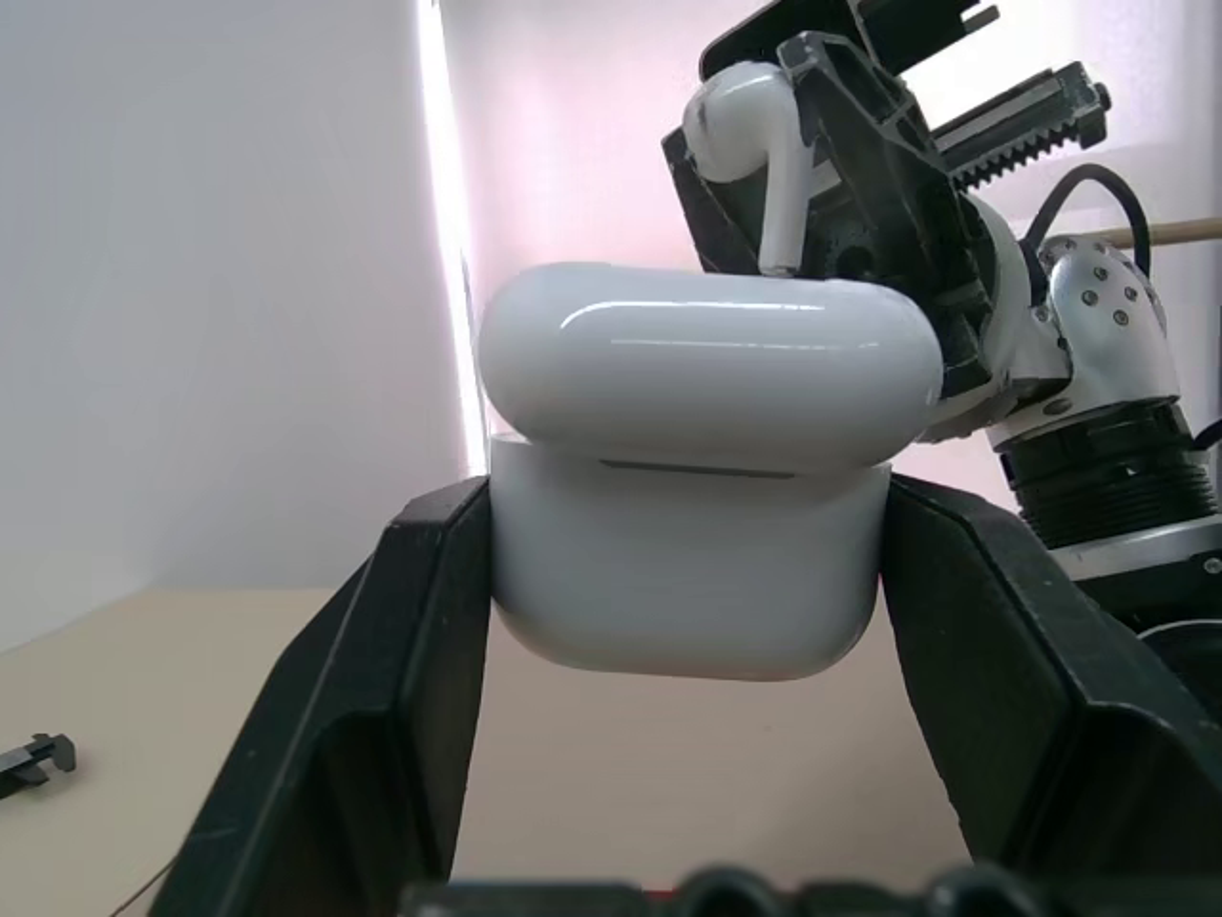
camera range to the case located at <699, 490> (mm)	88
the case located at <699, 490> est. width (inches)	1.9
